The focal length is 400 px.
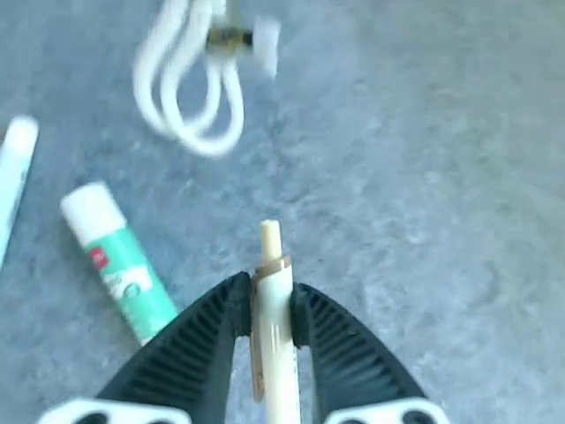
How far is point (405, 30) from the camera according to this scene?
227 mm

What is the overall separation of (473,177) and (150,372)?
204mm

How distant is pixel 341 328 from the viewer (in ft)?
0.34

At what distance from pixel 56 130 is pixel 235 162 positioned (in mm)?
84

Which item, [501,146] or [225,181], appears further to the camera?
[501,146]

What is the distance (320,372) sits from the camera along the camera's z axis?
8.8 centimetres

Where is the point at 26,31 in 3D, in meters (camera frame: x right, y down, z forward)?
(-0.126, -0.085, 0.187)

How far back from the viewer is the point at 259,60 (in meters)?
0.21

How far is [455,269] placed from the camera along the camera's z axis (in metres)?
0.22

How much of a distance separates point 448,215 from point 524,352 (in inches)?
3.53

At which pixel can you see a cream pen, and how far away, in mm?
[275, 331], 125 mm

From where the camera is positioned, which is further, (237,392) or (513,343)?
(513,343)

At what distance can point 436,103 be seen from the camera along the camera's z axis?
228 mm

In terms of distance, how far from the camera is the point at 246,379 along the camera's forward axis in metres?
0.20

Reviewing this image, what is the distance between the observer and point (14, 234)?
18.1 cm

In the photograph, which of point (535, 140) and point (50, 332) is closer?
point (50, 332)

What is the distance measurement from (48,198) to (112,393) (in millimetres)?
138

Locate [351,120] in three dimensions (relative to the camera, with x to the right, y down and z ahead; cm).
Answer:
(3.2, -5.0, 21.7)
